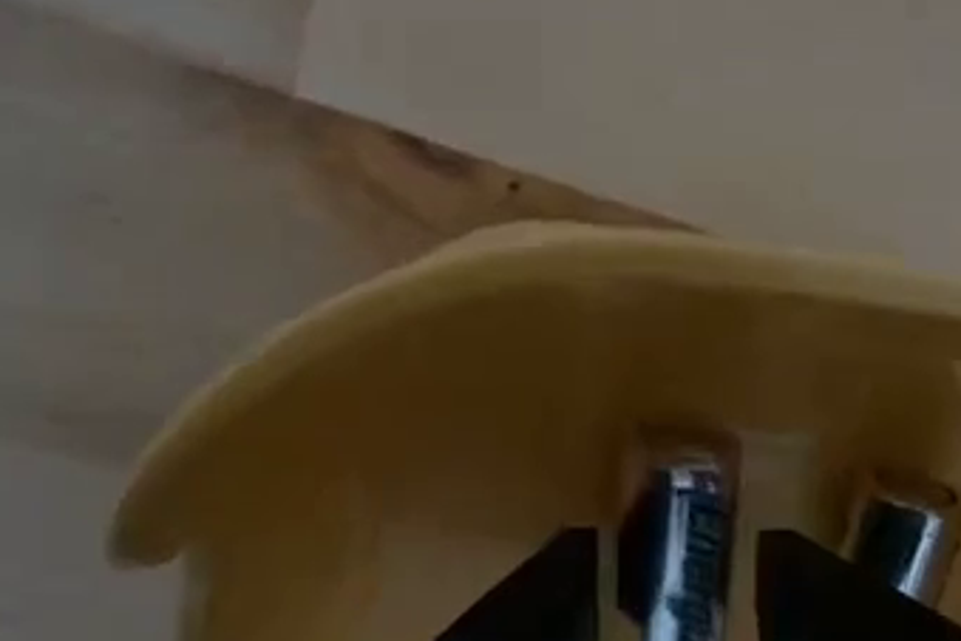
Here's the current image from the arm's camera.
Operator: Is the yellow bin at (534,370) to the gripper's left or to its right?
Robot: left
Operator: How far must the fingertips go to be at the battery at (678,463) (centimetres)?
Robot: 1.6
